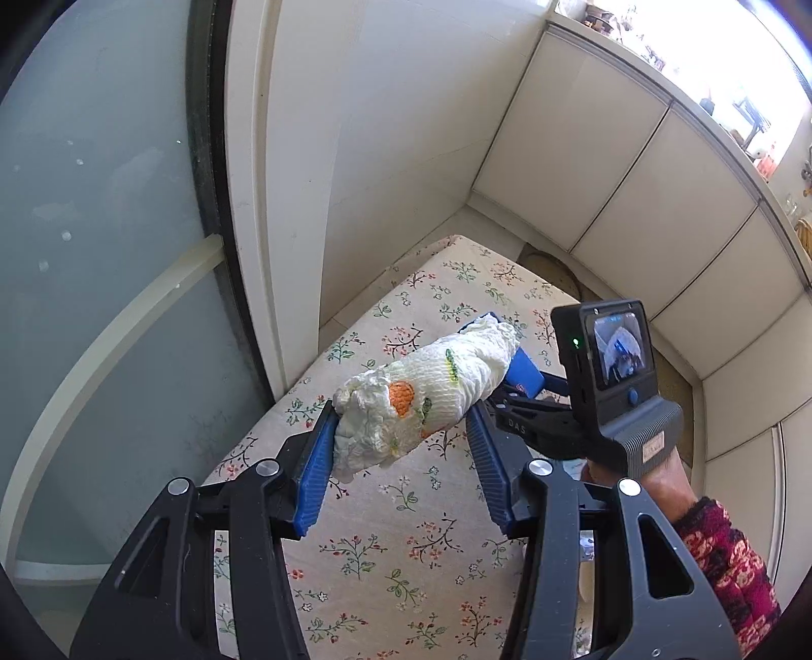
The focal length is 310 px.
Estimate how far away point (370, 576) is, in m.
0.213
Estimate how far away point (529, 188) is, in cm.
86.1
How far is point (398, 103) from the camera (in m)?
0.354
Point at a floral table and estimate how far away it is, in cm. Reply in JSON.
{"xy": [406, 569], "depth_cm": 22.3}
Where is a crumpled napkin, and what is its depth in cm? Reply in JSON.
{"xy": [427, 396], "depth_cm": 10.3}
